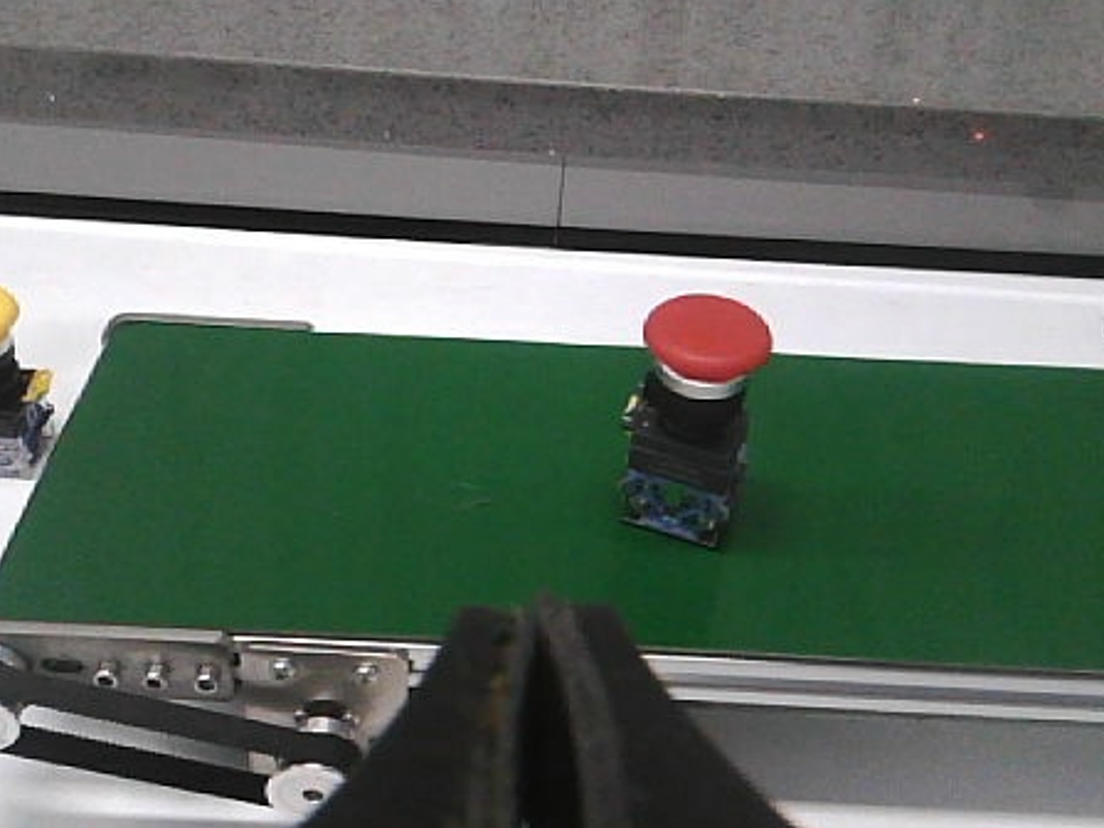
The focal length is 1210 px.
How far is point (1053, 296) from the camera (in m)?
0.637
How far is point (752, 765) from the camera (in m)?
0.413
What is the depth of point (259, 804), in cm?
36.4
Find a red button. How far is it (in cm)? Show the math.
Location: (708, 338)
Endpoints: (643, 330), (771, 346)
Apparent size = √((771 - 643)² + (346 - 330)²) = 129 px
Physical size ≈ 3.8 cm
Distance from the camera = focal length · physical size / apparent size = 1210 · 3.8 / 129 = 35.6 cm
